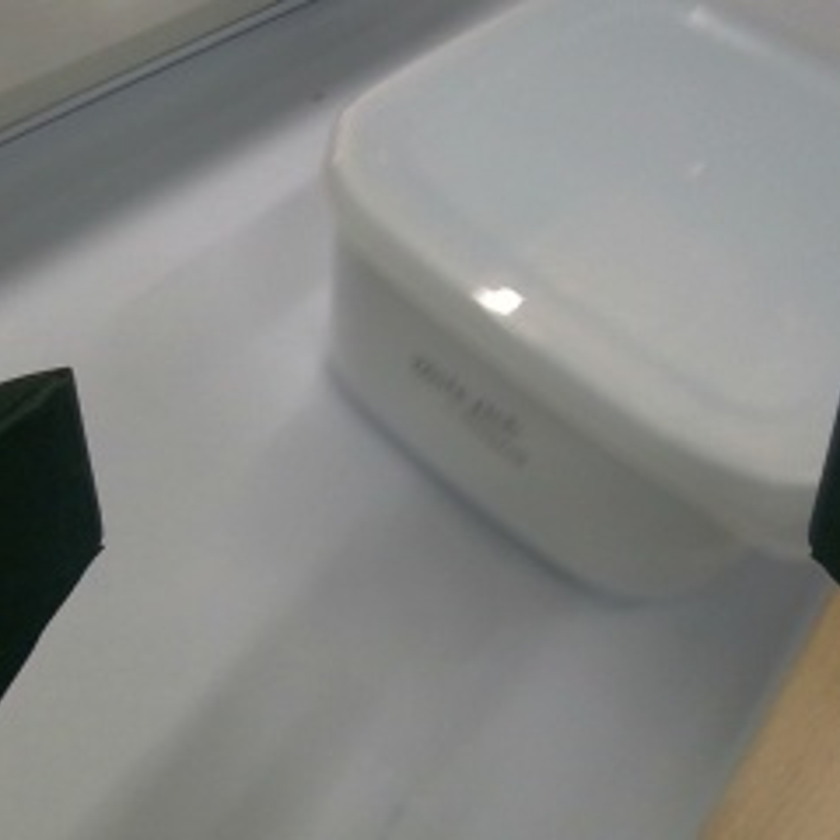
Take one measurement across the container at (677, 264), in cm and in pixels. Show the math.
True size ≈ 12.7 cm
Opposite edges: (491, 515), (765, 42)
Size in pixels = sqrt((765 - 491)^2 + (515 - 42)^2) = 547 px
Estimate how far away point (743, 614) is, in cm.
16.8
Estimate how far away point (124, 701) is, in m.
0.140
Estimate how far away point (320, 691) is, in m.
0.146
